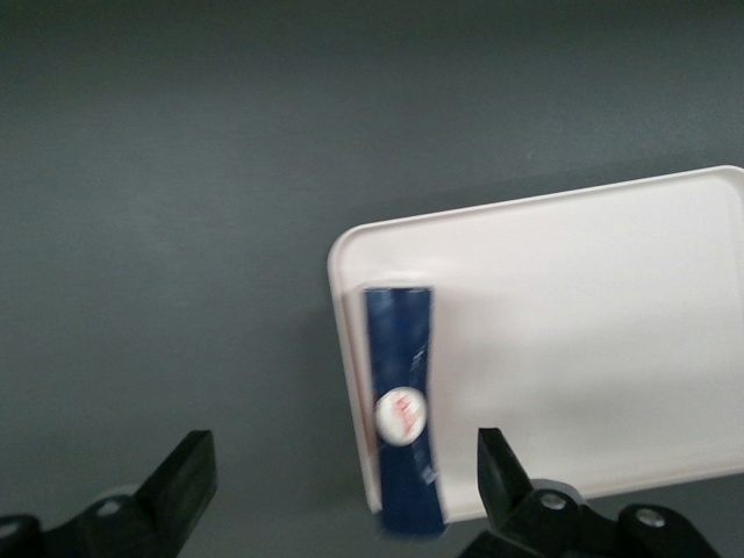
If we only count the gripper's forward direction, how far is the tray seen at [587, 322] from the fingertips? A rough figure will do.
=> Looks like 21 centimeters.
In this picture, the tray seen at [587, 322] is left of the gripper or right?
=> The answer is right.
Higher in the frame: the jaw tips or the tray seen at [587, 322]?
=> In the frame, the tray seen at [587, 322] appears higher than the jaw tips.
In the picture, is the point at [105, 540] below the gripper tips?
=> Yes.
